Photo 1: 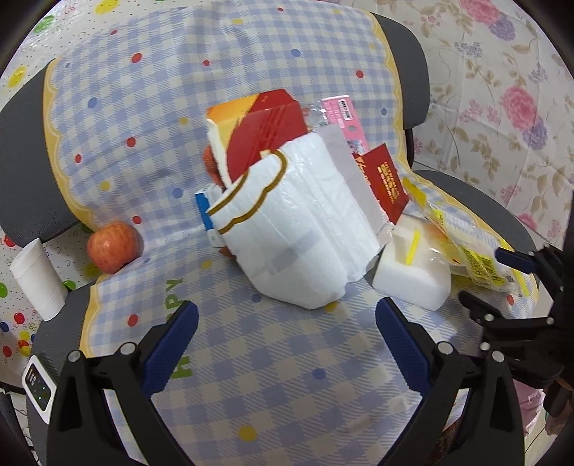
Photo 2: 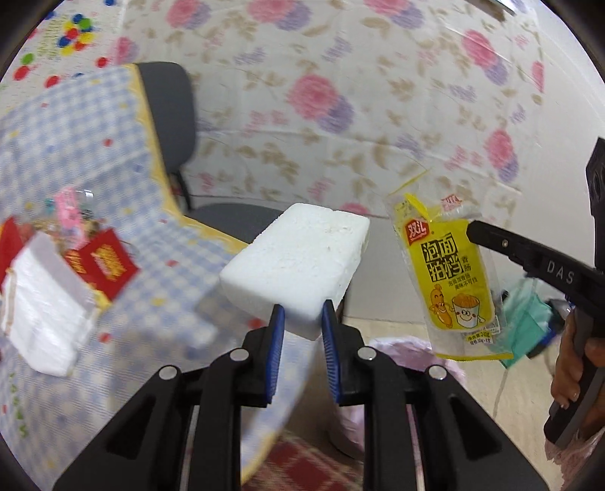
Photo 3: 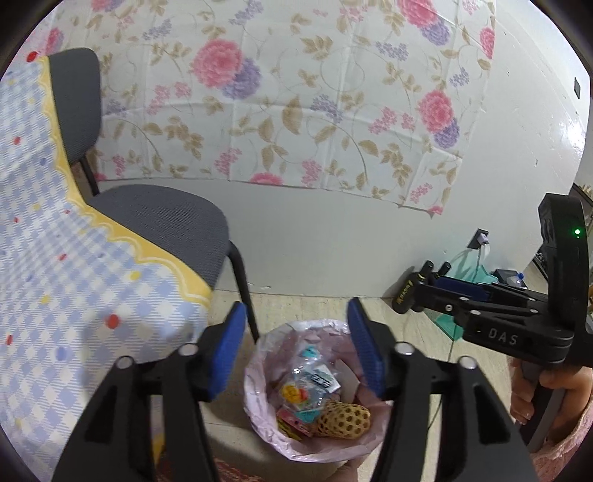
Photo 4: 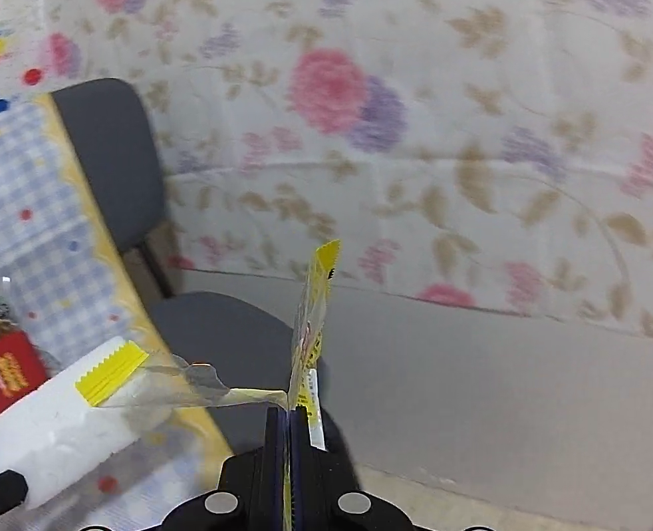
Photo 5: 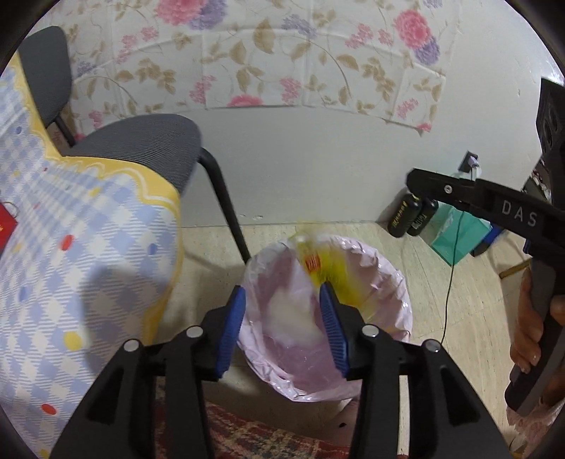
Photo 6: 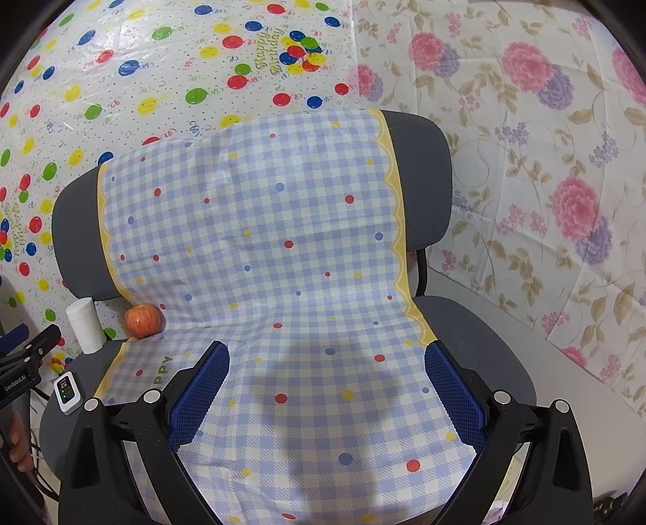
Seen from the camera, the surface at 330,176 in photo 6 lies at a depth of thirty-nine centimetres.
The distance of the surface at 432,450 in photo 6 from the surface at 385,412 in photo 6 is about eight centimetres.
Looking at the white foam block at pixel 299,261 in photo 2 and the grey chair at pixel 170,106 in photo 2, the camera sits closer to the white foam block.
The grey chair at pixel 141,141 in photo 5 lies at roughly nineteen centimetres from the camera.
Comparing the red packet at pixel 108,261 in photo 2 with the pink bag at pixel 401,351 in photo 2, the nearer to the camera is the red packet.
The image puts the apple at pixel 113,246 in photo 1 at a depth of twenty-two centimetres.
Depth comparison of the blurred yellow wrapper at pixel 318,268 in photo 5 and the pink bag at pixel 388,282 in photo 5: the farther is the blurred yellow wrapper.
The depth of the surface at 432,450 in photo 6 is twenty centimetres.
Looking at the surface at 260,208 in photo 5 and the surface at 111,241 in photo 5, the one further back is the surface at 260,208 in photo 5.
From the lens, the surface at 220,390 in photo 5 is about forty-three centimetres away.
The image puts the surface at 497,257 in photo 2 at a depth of fifty-six centimetres.
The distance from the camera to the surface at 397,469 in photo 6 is nineteen centimetres.
